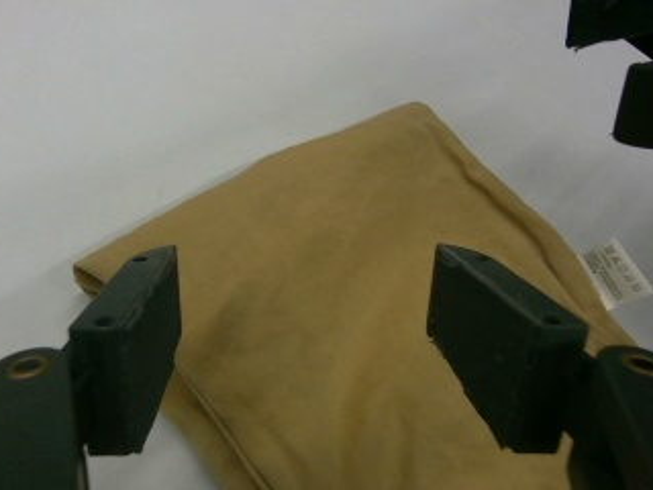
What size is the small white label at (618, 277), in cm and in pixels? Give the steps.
Physical size ≈ 2.3 cm
Endpoints: (602, 246), (629, 299)
Size in pixels = √((629 − 602)² + (299 − 246)²) = 59 px
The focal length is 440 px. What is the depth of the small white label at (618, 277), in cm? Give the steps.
Distance = focal length × physical size ÷ size in pixels = 440 × 2.3 ÷ 59 = 17.2 cm
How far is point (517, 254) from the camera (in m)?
0.194
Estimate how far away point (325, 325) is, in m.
0.157
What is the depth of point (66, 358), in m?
0.066
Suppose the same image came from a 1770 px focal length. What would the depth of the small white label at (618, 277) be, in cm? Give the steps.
Distance = focal length × physical size ÷ size in pixels = 1770 × 2.3 ÷ 59 = 69.0 cm
